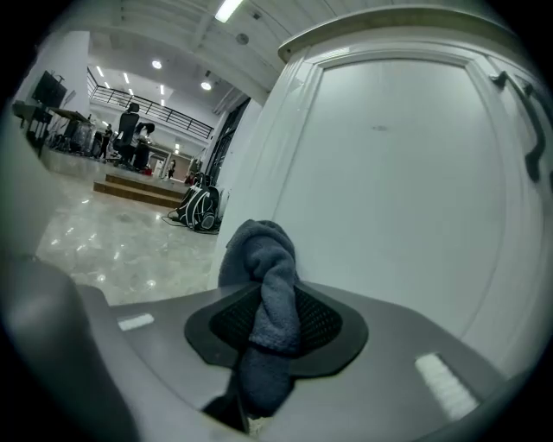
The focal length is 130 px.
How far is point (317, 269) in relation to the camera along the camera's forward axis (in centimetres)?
9.5

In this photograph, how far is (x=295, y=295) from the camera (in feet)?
0.30

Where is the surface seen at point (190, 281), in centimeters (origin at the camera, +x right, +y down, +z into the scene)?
(-35.8, 25.8, 43.4)

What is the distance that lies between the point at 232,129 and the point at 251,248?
4.93 meters

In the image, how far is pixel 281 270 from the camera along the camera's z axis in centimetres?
9.4

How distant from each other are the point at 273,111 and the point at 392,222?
20.2 centimetres

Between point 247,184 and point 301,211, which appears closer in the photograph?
point 301,211

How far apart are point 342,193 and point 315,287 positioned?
74 mm

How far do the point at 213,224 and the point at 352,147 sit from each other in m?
1.19

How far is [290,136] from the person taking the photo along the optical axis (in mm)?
132

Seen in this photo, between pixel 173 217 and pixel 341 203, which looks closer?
pixel 341 203

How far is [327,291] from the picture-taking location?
0.268ft

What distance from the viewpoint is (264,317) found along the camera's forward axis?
0.08 metres

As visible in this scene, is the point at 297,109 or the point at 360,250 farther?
the point at 297,109

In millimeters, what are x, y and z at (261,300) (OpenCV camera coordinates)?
(-14, 67, 94)

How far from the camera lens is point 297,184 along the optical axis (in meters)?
0.12

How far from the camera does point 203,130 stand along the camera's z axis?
15.153ft

